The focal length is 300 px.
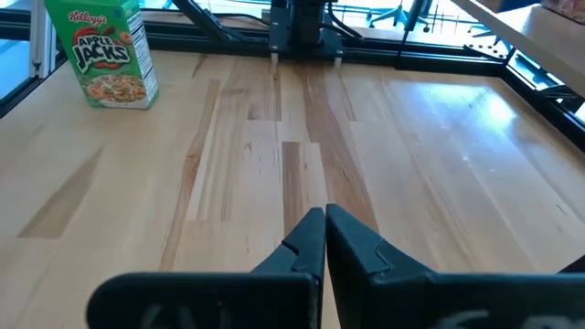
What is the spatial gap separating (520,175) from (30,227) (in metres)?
0.500

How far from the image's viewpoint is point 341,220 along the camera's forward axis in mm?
88

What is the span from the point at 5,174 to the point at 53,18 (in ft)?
0.518

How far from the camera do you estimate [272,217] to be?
27.3 centimetres

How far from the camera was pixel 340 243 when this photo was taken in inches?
3.07

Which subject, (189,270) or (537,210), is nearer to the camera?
(189,270)

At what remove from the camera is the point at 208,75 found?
445 mm

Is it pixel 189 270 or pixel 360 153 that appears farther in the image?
pixel 360 153

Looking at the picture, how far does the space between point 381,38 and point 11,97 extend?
57.6cm

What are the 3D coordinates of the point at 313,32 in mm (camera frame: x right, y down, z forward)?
(25, -215, 484)

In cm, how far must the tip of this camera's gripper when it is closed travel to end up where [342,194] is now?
19.7

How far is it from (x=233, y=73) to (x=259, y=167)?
207 mm

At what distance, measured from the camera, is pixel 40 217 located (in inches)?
9.78

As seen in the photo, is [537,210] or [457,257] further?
[537,210]

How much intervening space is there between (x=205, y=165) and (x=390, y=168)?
0.204 metres

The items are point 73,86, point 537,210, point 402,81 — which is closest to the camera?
point 537,210

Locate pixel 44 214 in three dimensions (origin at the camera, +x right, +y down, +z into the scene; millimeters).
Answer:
(-217, 43, 251)

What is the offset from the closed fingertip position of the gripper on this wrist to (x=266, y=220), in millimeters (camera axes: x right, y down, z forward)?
(-40, 33, 161)

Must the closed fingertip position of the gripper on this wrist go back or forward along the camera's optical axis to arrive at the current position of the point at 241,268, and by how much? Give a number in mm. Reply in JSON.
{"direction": "forward", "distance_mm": 127}

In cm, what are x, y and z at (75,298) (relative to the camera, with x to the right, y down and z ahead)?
(-15.7, 9.5, 20.7)

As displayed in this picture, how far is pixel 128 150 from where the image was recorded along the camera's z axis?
31.6cm

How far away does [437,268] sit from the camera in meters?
0.253

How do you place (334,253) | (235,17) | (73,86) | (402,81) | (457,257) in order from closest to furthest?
(334,253), (457,257), (73,86), (402,81), (235,17)

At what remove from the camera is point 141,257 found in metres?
0.233

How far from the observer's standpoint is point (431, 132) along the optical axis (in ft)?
1.304

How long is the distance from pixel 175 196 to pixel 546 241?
14.08 inches

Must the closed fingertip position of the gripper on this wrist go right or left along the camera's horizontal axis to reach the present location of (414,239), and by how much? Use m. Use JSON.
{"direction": "right", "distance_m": 0.096}
